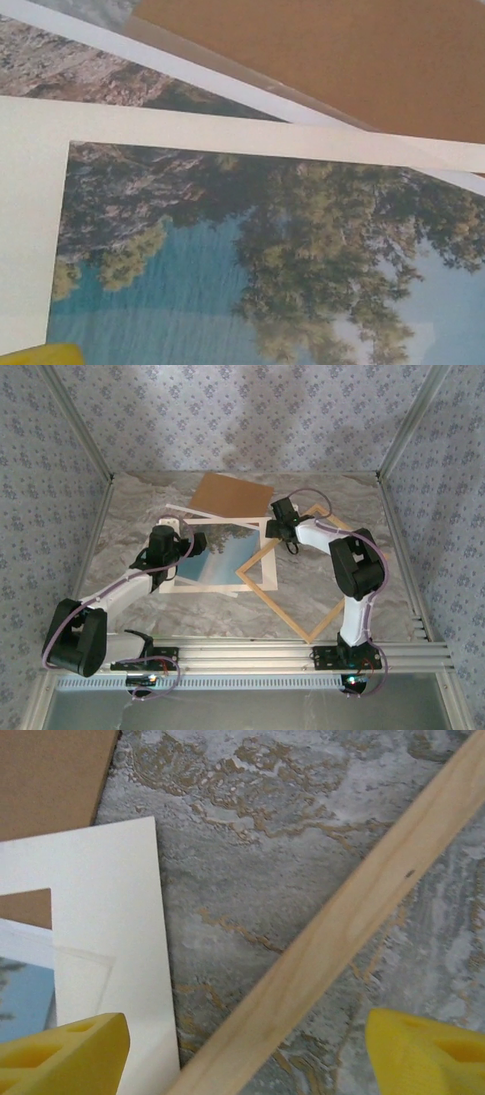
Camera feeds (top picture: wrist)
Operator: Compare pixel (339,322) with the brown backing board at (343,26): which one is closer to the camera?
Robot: Pixel (339,322)
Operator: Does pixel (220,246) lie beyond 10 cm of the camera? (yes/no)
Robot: Yes
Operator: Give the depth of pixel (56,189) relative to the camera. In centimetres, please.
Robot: Approx. 22.5 cm
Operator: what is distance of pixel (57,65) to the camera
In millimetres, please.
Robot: Approx. 262 mm
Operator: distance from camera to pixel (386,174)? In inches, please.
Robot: Approx. 10.9 in
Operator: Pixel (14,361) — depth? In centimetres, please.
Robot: Approx. 8.5 cm
